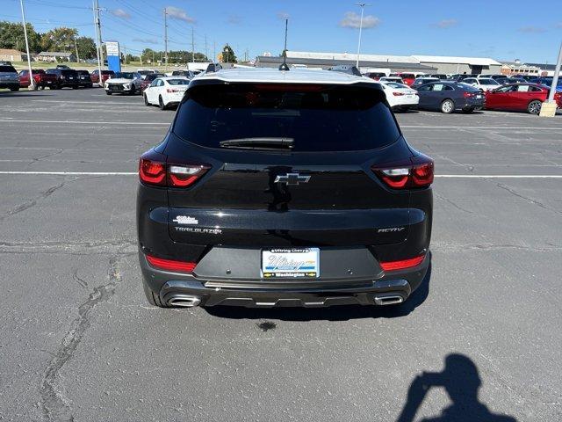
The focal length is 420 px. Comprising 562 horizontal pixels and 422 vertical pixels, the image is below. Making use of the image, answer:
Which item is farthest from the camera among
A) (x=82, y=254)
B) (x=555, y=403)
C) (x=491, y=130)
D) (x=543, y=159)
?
(x=491, y=130)

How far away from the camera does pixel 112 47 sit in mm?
54312

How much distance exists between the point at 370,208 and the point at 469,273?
2.10 meters

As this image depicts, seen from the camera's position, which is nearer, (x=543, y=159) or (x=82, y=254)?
(x=82, y=254)

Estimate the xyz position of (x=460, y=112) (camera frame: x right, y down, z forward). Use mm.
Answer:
(10366, -5702, 24250)

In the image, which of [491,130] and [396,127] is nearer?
[396,127]

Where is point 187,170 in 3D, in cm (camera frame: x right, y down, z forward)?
(-56, -24, 254)

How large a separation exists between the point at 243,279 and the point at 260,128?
37.6 inches

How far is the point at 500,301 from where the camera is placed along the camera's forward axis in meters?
3.63

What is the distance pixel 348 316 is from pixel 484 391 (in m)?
1.09

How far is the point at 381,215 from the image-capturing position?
262 centimetres

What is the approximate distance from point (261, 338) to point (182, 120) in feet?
5.36

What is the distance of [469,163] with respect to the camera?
9703mm

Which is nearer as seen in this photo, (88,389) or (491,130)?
(88,389)

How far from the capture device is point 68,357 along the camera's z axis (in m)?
2.79

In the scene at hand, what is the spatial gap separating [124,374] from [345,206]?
175 centimetres

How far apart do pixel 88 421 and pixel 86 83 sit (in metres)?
45.1

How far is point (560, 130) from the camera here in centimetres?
1661

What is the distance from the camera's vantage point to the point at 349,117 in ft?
9.17

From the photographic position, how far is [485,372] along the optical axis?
275 cm

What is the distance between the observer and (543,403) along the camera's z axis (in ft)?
8.14

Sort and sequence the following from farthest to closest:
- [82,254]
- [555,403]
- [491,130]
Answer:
1. [491,130]
2. [82,254]
3. [555,403]

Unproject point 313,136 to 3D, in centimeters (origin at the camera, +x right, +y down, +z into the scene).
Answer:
(21, -47, 267)
